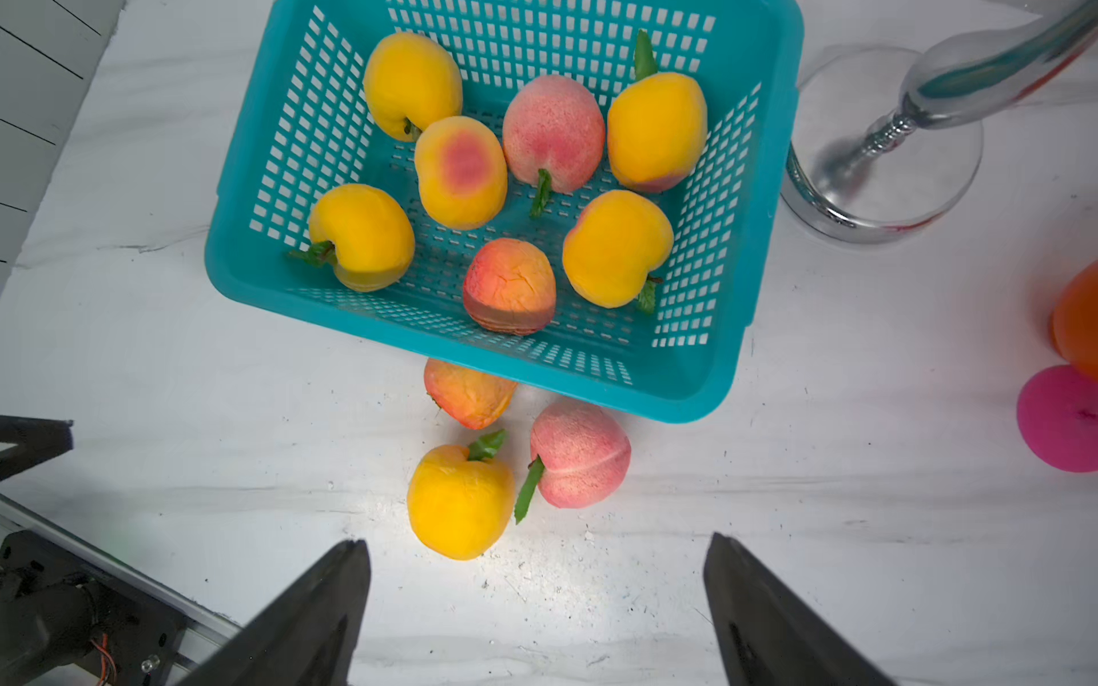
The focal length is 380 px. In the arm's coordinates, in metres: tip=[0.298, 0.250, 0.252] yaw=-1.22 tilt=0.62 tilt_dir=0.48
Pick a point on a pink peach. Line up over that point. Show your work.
Pink peach: at (579, 455)
Going straight down, the gripper lands at: (559, 463)
Offset right in the image ≈ 0.013 m
Offset up in the image ≈ 0.005 m
Image right, in the arm's axes = (cos(yaw), sin(yaw)) = (cos(-1.22), sin(-1.22)) = (0.344, -0.939)
Image up, in the arm's axes = (-sin(yaw), cos(yaw)) = (0.939, 0.344)
Move = offset right * image right + offset up * image up = 0.013 * (0.344, -0.939) + 0.005 * (0.939, 0.344) = (0.009, -0.010) m
New position = tip + move = (0.298, 0.250) + (0.009, -0.010) = (0.307, 0.240) m
Length of the move = sqrt(0.009^2 + (-0.010)^2) = 0.013 m
Lined up before the move (within 0.02 m)? 0.013 < 0.02, so yes
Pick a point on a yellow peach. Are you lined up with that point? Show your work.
Yellow peach: at (461, 501)
Going straight down, the gripper lands at: (559, 463)
Offset right in the image ≈ -0.068 m
Offset up in the image ≈ -0.026 m
Image right, in the arm's axes = (cos(yaw), sin(yaw)) = (cos(-1.22), sin(-1.22)) = (0.344, -0.939)
Image up, in the arm's axes = (-sin(yaw), cos(yaw)) = (0.939, 0.344)
Move = offset right * image right + offset up * image up = -0.068 * (0.344, -0.939) + (-0.026) * (0.939, 0.344) = (-0.048, 0.055) m
New position = tip + move = (0.298, 0.250) + (-0.048, 0.055) = (0.250, 0.305) m
Length of the move = sqrt((-0.048)^2 + 0.055^2) = 0.073 m
Lined up (within 0.02 m)? 0.073 >= 0.02, so no
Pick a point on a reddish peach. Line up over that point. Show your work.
Reddish peach: at (470, 393)
Going straight down, the gripper lands at: (559, 463)
Offset right in the image ≈ -0.064 m
Offset up in the image ≈ 0.044 m
Image right, in the arm's axes = (cos(yaw), sin(yaw)) = (cos(-1.22), sin(-1.22)) = (0.344, -0.939)
Image up, in the arm's axes = (-sin(yaw), cos(yaw)) = (0.939, 0.344)
Move = offset right * image right + offset up * image up = -0.064 * (0.344, -0.939) + 0.044 * (0.939, 0.344) = (0.019, 0.075) m
New position = tip + move = (0.298, 0.250) + (0.019, 0.075) = (0.317, 0.325) m
Length of the move = sqrt(0.019^2 + 0.075^2) = 0.077 m
Lined up before the move (within 0.02 m)? 0.077 >= 0.02, so no
